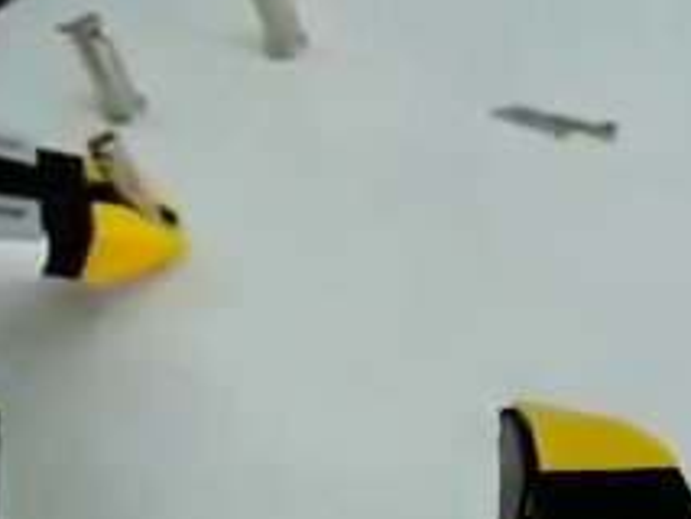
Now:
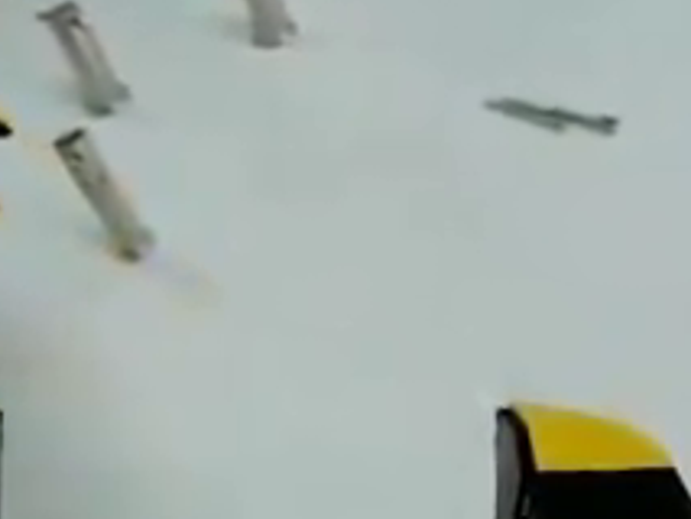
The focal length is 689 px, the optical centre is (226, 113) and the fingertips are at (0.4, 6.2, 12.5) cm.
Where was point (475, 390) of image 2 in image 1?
[479, 393]
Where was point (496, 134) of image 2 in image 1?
[501, 141]
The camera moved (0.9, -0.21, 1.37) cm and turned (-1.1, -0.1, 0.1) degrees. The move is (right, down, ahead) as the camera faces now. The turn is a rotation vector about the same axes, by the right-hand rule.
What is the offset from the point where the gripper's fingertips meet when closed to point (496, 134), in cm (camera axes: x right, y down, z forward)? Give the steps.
In image 1: (501, 141)
Lens distortion: too large to triangulate
Estimated depth ≈ 26.8 cm
Right of the camera ≈ 11.1 cm
Down from the camera ≈ 0.9 cm
Offset = (right, down, depth) - fingertips = (11.1, 0.9, 26.8) - (0.4, 6.2, 12.5) = (10.7, -5.3, 14.3) cm
Between the fingers? no
